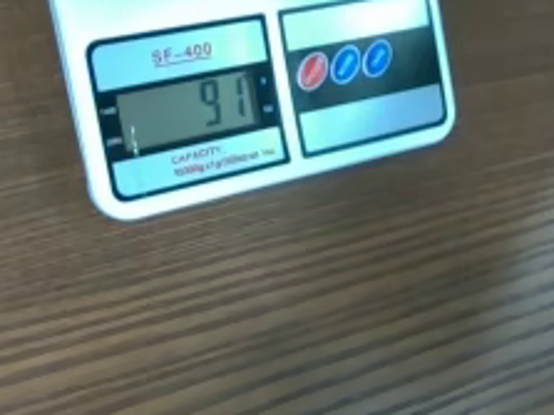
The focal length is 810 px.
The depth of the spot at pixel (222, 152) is 11.3 inches.
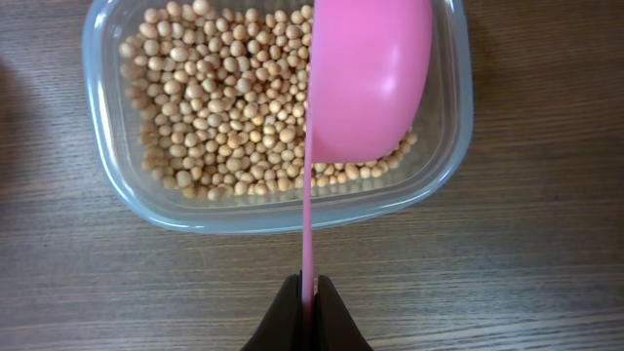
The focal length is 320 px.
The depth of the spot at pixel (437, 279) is 8.4 inches.
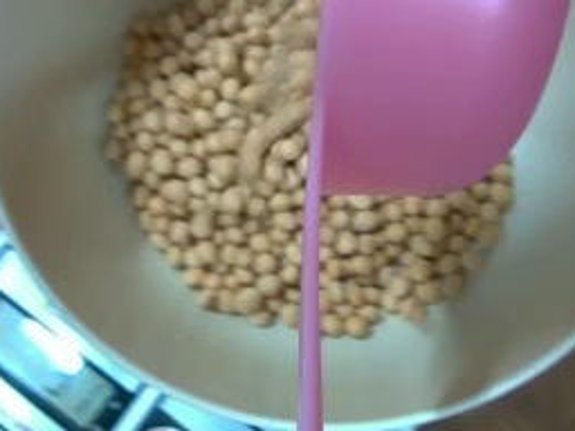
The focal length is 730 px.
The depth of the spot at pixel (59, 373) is 9.7 inches.
